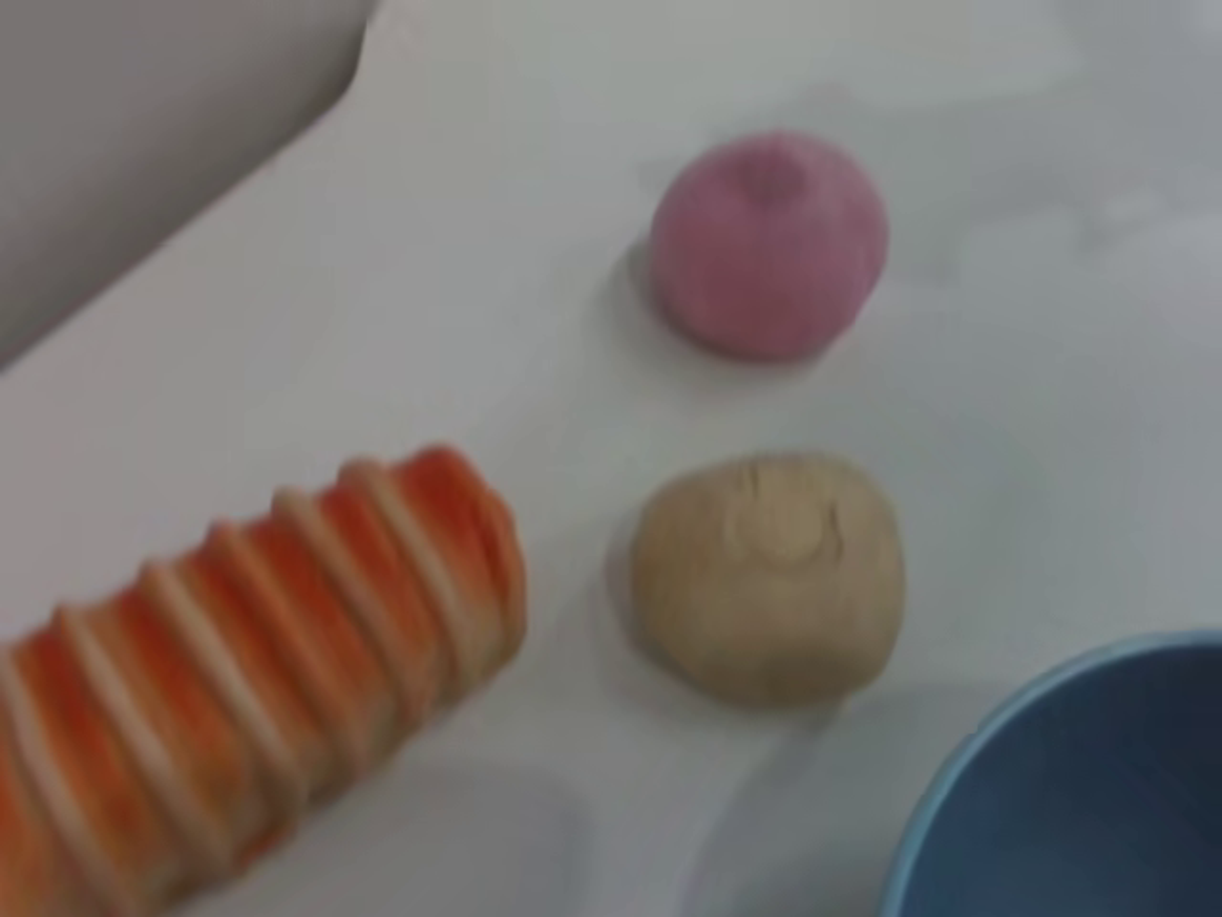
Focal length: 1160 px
Straight-line distance, the beige ball seen at x=766, y=554 to the pink ball seen at x=770, y=228: nine centimetres.
The striped orange-and-white loaf has a depth from the camera of twenty-two centimetres.
To grasp the beige ball seen at x=766, y=554, the gripper must open about six centimetres.
The pink ball seen at x=770, y=228 measures six centimetres across.
Between the blue bowl seen at x=1079, y=803 and the striped orange-and-white loaf seen at x=184, y=711, the distance is seventeen centimetres.
The camera is separated from the beige ball seen at x=766, y=554 by twenty-five centimetres.
